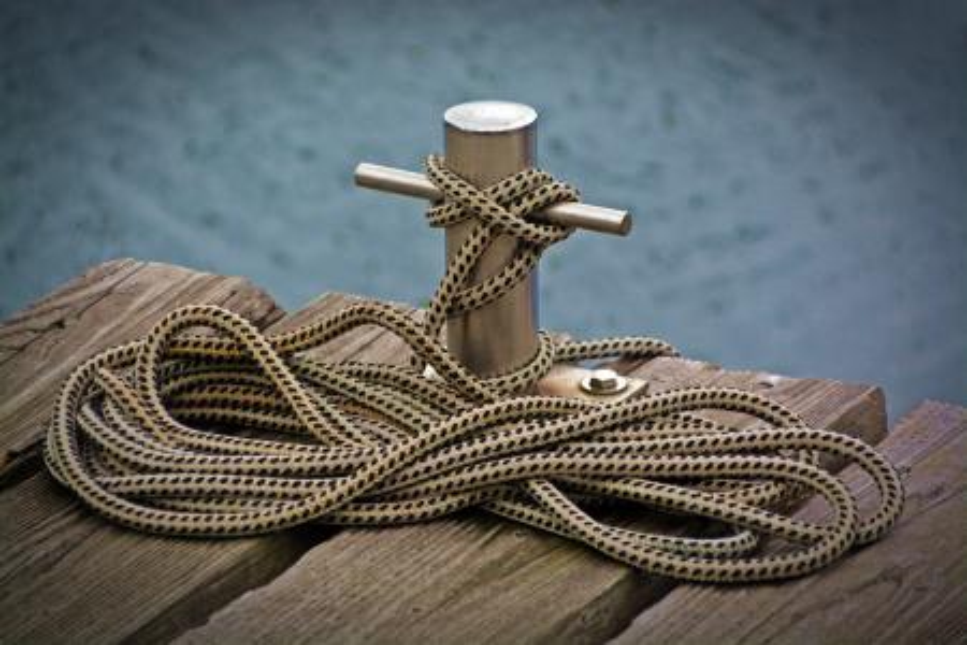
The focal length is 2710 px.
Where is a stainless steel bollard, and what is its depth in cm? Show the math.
Pixel: (516, 310)
Opposite edges: (456, 106), (555, 394)
Span in pixels = √((555 − 456)² + (394 − 106)²) = 305 px
Real span ≈ 19.4 cm
Distance = focal length × real span / span in pixels = 2710 × 19.4 / 305 = 172.4 cm
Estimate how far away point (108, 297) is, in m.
1.96
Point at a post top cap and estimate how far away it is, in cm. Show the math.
Pixel: (491, 117)
Opposite edges: (443, 117), (536, 115)
Span in pixels = √((536 − 443)² + (117 − 115)²) = 93 px
Real span ≈ 5.8 cm
Distance = focal length × real span / span in pixels = 2710 × 5.8 / 93 = 169.0 cm
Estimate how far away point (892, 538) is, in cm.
160.6
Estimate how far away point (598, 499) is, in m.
1.66
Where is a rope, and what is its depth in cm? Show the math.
Pixel: (445, 435)
Opposite edges: (59, 396), (897, 480)
Span in pixels = √((897 − 59)² + (480 − 396)²) = 842 px
Real span ≈ 51.8 cm
Distance = focal length × real span / span in pixels = 2710 × 51.8 / 842 = 166.7 cm
